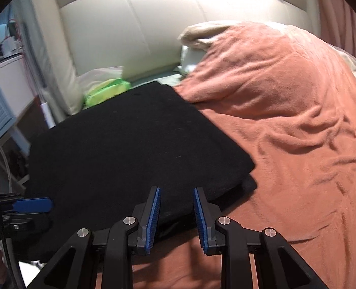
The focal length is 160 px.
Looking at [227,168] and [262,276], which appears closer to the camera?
[262,276]

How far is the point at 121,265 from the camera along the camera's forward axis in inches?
1.92

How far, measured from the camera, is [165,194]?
0.476 feet

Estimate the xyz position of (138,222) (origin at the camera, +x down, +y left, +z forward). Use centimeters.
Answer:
(4.2, 2.1, 7.9)

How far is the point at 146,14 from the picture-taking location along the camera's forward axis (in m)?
0.33

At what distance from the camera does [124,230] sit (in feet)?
0.23

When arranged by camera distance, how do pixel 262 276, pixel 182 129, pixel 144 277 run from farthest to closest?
1. pixel 182 129
2. pixel 144 277
3. pixel 262 276

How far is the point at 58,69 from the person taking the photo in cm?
29.5

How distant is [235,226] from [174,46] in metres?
0.46

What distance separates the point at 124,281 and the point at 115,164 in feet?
0.47

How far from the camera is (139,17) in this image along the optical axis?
32.1 centimetres

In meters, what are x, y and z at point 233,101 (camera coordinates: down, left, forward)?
(-0.080, -0.102, 0.278)

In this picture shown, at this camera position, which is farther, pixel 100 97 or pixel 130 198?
pixel 100 97

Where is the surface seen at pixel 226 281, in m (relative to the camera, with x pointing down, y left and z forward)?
(0.052, -0.019, 0.044)

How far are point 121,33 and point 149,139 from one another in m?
0.32

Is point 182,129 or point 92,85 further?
point 92,85

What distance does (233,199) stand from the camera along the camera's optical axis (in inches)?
6.36

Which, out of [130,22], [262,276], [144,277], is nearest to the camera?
[262,276]

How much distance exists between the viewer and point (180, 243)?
14.9cm

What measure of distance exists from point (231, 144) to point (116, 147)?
0.448 ft

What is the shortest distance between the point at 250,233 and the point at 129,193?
0.12m

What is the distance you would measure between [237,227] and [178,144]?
0.13 meters

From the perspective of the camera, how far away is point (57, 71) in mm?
296
